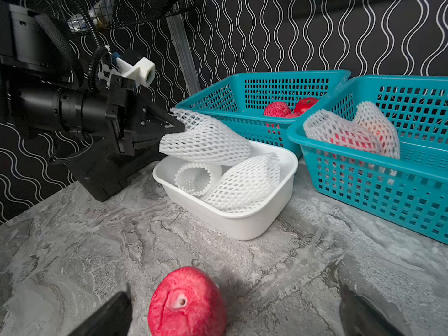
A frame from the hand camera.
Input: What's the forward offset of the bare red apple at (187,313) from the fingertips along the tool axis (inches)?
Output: 2.2 inches.
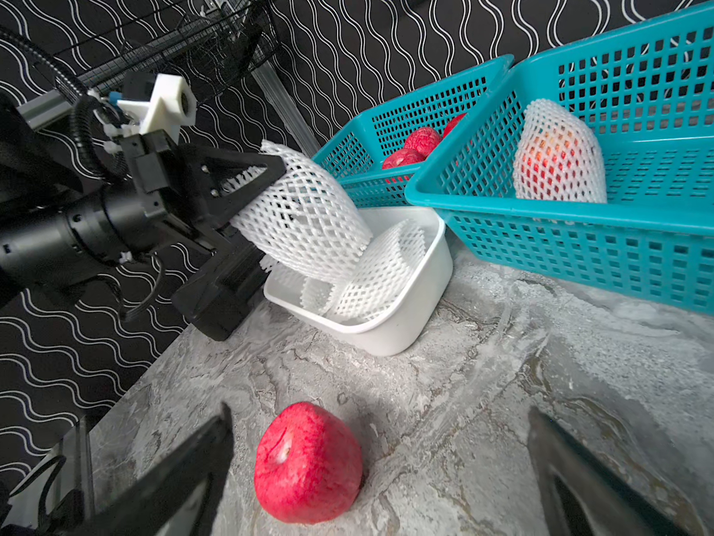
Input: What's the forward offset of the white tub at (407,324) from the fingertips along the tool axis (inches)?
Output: 6.3 inches.
